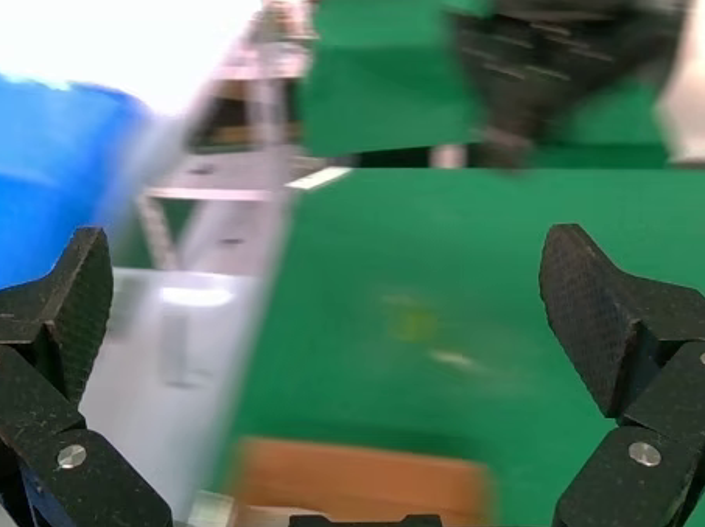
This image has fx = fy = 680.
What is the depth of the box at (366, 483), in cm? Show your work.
Actual size ≈ 20.5 cm
Edge pixels: (234, 483), (487, 483)
Size in the image = 487 - 234 = 253 px
Distance = focal length * actual size / size in the image = 680 * 20.5 / 253 = 55.1 cm
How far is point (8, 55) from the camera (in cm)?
63.2
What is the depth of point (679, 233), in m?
0.752
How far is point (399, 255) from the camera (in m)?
0.780
